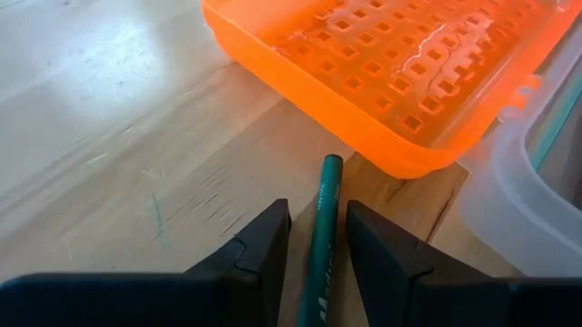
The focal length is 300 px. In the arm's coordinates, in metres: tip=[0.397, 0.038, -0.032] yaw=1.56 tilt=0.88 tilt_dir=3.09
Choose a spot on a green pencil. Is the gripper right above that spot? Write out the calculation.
Green pencil: pixel (326, 218)
Spot straight below the gripper: (320, 217)
Offset right in the picture: about 0.001 m
Offset up in the picture: about -0.004 m
Picture right, in the arm's axes = (cos(yaw), sin(yaw)) = (cos(1.56), sin(1.56)) = (0.011, 1.000)
Picture up, in the arm's axes = (-sin(yaw), cos(yaw)) = (-1.000, 0.011)
Move = offset right * picture right + offset up * picture up = 0.001 * (0.011, 1.000) + (-0.004) * (-1.000, 0.011) = (0.004, 0.001) m
Target = tip + move = (0.397, 0.038) + (0.004, 0.001) = (0.401, 0.039) m
Length of the move = sqrt(0.004^2 + 0.001^2) = 0.004 m
Lined up (within 0.02 m)? 0.004 < 0.02, so yes
